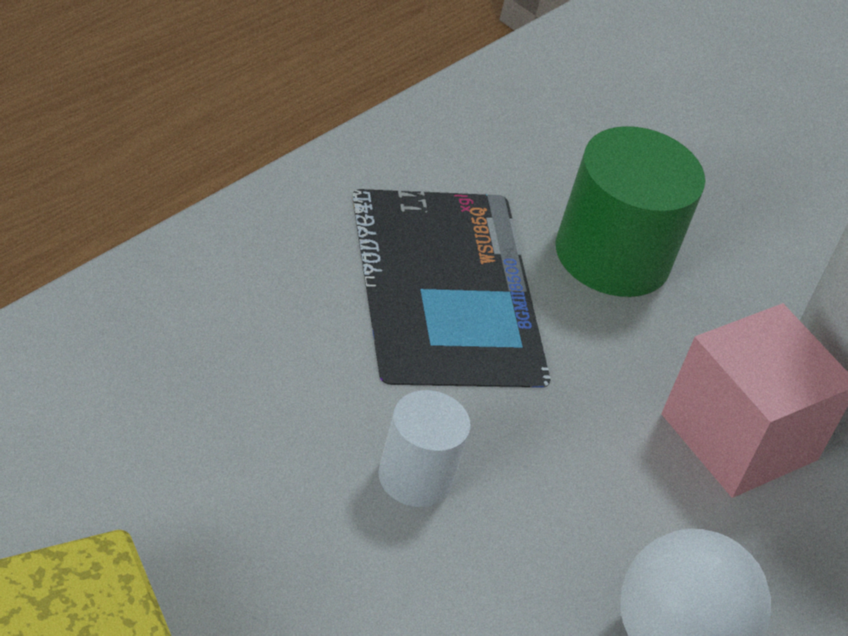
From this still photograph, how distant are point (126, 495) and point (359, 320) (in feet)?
0.329

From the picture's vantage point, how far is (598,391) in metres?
0.538

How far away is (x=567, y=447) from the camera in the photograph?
52.0cm

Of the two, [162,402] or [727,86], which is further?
[727,86]

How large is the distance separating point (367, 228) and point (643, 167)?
0.301ft

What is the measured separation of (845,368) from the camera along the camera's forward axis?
53.1 centimetres

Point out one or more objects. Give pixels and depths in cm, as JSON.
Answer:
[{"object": "block", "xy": [757, 399], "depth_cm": 49.7}, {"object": "card", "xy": [447, 291], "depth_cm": 55.5}]

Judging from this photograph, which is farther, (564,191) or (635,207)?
(564,191)

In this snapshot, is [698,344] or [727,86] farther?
[727,86]

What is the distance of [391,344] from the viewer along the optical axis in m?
0.534

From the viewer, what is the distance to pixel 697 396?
518 millimetres

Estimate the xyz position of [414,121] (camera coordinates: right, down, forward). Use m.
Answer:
(-0.003, -0.069, 0.611)

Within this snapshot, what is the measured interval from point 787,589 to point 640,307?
0.368 feet

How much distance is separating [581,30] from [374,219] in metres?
0.146

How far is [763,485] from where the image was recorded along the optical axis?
0.523 m

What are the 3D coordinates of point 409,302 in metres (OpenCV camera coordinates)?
(-0.005, -0.005, 0.548)

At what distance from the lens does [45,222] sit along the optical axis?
1.801 meters

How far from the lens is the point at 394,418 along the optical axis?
0.481 metres
